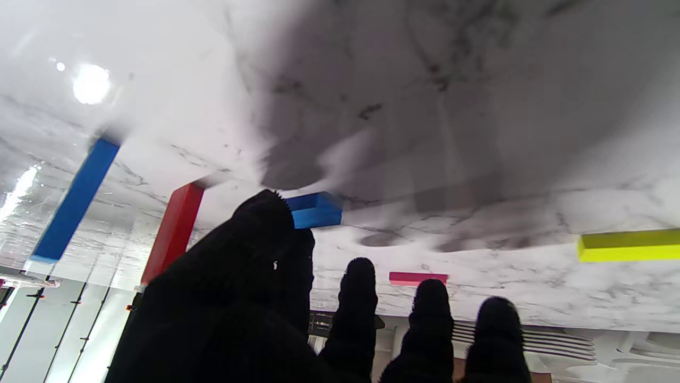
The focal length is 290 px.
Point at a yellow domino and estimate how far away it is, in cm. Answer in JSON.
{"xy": [627, 246], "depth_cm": 11.7}
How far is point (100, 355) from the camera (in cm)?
338.8
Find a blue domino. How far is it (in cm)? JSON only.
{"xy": [48, 251], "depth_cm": 8.7}
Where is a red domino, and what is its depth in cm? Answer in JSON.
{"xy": [400, 278], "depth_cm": 23.1}
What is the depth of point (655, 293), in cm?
20.1
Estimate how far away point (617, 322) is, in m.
0.34
